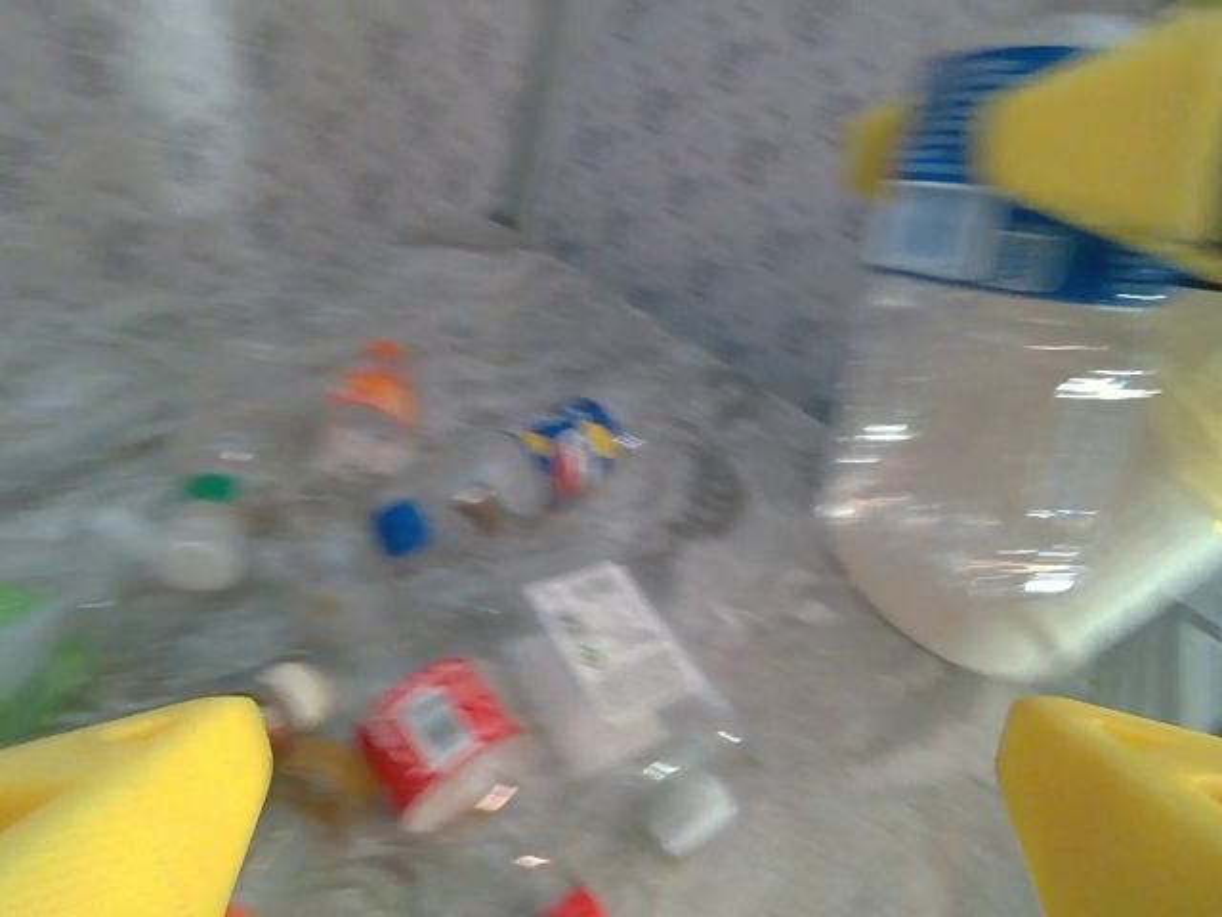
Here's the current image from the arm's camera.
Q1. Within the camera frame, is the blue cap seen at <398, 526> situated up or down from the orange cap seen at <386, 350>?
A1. down

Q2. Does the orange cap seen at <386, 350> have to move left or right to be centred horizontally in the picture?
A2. right

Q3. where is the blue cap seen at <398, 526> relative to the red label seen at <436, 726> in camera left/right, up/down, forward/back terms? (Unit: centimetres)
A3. 4.5 to the left; 7.6 up; 9.7 forward

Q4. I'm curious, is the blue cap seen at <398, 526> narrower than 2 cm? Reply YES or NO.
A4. NO.

